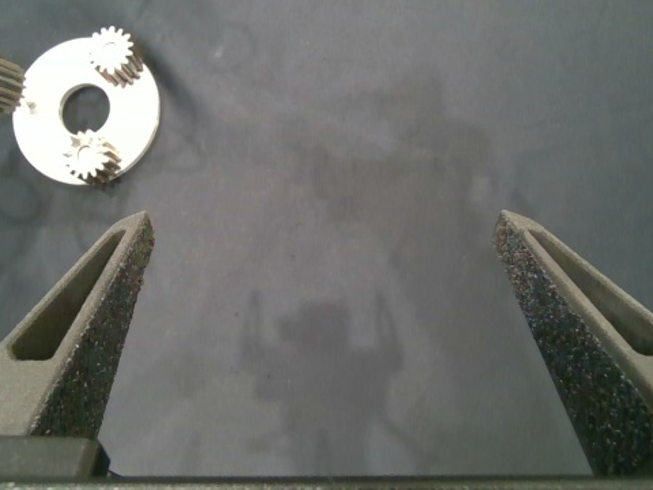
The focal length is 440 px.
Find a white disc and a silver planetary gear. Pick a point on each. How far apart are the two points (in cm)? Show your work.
White disc: at (63, 72), depth ≈ 40.2 cm
Silver planetary gear: at (93, 155), depth ≈ 38.3 cm
Offset across the image ≈ 8.8 cm
Depth offset = 40.2 − 38.3 = 1.9 cm
Total distance = √(offset across the image² + depth offset²) = √(8.8² + 1.9²) = 9.0 cm
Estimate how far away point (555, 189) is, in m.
0.37
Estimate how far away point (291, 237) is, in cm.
38.2
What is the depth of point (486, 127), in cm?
37.7
